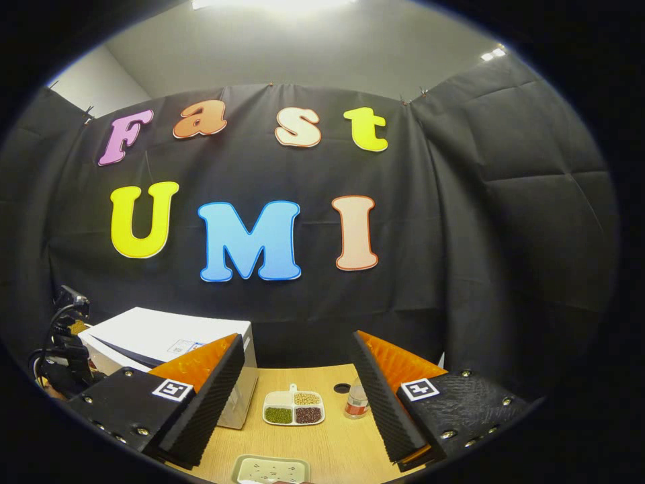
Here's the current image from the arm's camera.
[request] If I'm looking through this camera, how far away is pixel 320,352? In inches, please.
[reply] About 26.2 inches.
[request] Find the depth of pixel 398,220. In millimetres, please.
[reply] It's roughly 746 millimetres from the lens.
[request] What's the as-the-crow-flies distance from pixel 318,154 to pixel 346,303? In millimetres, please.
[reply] Around 599 millimetres.
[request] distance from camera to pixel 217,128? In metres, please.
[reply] Roughly 0.615 metres from the viewpoint.
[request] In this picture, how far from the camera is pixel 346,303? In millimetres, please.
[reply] Pixel 346,303 sits about 696 millimetres away.
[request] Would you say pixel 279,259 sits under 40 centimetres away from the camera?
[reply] No.
